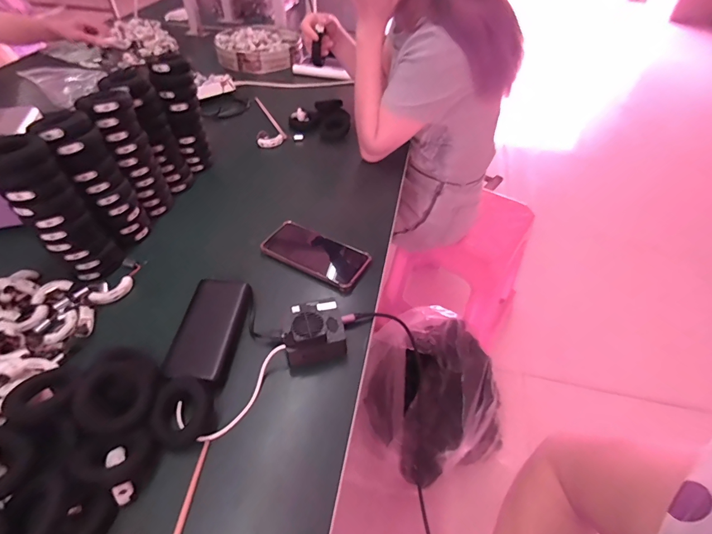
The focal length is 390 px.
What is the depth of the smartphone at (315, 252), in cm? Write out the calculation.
Edge pixels: (271, 234), (361, 277)
Real size across the line of sight ~ 15.8 cm
Size in pixels = sqrt((361 - 271)**2 + (277 - 234)**2) = 100 px
Depth = focal length * real size / size in pixels = 390 * 15.8 / 100 = 61.6 cm
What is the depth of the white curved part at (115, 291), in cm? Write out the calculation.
Edge pixels: (88, 301), (133, 279)
Real size across the line of sight ~ 7.2 cm
Size in pixels = sqrt((133 - 88)**2 + (301 - 279)**2) = 50 px
Depth = focal length * real size / size in pixels = 390 * 7.2 / 50 = 56.2 cm
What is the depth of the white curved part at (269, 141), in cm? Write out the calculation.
Edge pixels: (256, 142), (286, 138)
Real size across the line of sight ~ 6.5 cm
Size in pixels = sqrt((286 - 256)**2 + (142 - 138)**2) = 30 px
Depth = focal length * real size / size in pixels = 390 * 6.5 / 30 = 84.5 cm
